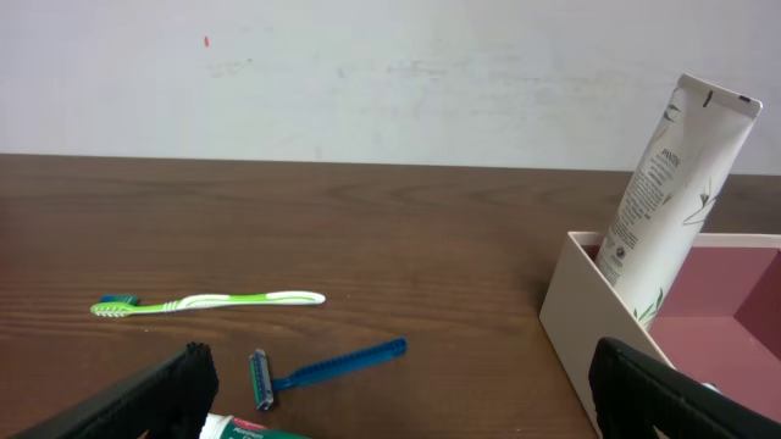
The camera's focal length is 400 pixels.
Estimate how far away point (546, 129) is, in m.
0.61
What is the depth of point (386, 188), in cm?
55.2
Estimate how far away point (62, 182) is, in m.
0.51
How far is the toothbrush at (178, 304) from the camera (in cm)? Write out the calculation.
Real span: about 19.2 cm
Edge pixels: (92, 306), (323, 301)
Span in the image = sqrt((323 - 92)^2 + (306 - 301)^2) = 231 px
Distance from the camera = focal length * real span / span in the image = 400 * 19.2 / 231 = 33.2 cm
